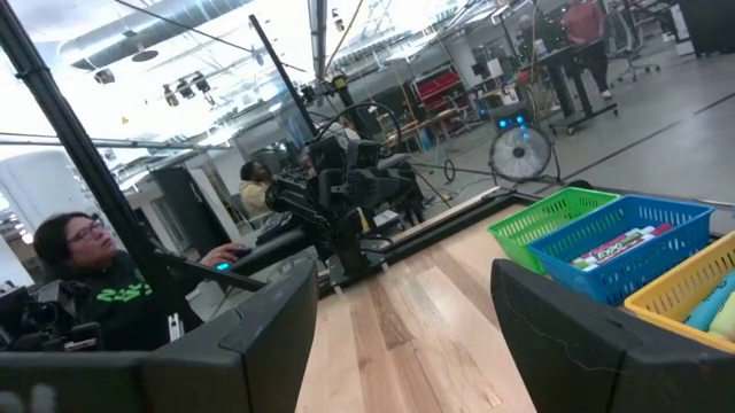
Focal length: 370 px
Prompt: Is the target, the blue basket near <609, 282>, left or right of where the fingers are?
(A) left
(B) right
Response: B

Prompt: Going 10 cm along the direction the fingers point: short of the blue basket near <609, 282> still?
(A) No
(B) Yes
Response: B

